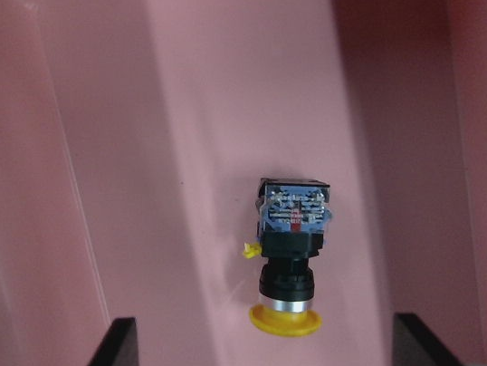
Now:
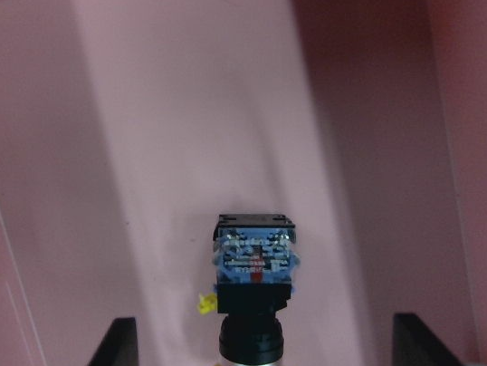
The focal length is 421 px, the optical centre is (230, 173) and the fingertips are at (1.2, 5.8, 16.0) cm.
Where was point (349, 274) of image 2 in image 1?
[371, 232]
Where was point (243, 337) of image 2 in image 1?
[282, 278]
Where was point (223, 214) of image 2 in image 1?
[264, 177]
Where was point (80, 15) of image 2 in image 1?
[150, 4]
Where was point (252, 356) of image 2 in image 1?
[288, 293]
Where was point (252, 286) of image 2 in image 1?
[291, 235]
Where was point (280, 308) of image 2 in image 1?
[313, 255]
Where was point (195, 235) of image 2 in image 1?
[239, 195]
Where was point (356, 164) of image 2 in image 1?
[379, 138]
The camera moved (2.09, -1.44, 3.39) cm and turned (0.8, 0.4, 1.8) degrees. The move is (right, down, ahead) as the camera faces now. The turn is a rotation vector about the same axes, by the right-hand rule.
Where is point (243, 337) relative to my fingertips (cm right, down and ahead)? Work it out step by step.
Same point in image 1: (282, 278)
Lens distortion: small
With the camera's turn undone = (282, 278) rotated by (-0.8, -0.4, -1.8) degrees = (283, 283)
Shift in y = 283 - 337 = -54 px
Pixels from centre = 283 - 173 = 110 px
Depth = (focal length * move down - pixels from centre * move ahead) / shift = (421 * (-1.44) - 110 * 3.39) / (-54) = (-606.24 - 372.9) / (-54) = -979.14 / (-54) = 18.1 cm
Right of the camera = (x - centre x) * depth / focal length = (243 - 230) * 18.1 / 421 = 0.6 cm
Down from the camera = (y - centre y) * depth / focal length = (337 - 173) * 18.1 / 421 = 7.1 cm
From the fingertips = (right, down, depth) - fingertips = (0.6, 7.1, 18.1) - (1.2, 5.8, 16.0) = (-0.6, 1.3, 2.1) cm
Between the fingers? no
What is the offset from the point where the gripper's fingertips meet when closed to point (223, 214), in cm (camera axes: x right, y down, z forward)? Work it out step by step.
Same point in image 1: (264, 177)
Lens distortion: small
With the camera's turn undone = (264, 177) rotated by (-0.8, -0.4, -1.8) degrees = (261, 182)
Shift in x = 261 - 223 = 38 px
Pixels from centre = 261 - 230 = 31 px
Depth = (focal length * move right - pixels from centre * move ahead) / shift = (421 * 2.09 - 31 * 3.39) / 38 = (879.89 - 105.09) / 38 = 774.8 / 38 = 20.4 cm
Right of the camera = (x - centre x) * depth / focal length = (223 - 230) * 20.4 / 421 = -0.3 cm
Down from the camera = (y - centre y) * depth / focal length = (214 - 173) * 20.4 / 421 = 2.0 cm
From the fingertips = (right, down, depth) - fingertips = (-0.3, 2.0, 20.4) - (1.2, 5.8, 16.0) = (-1.5, -3.8, 4.4) cm
Between the fingers? no
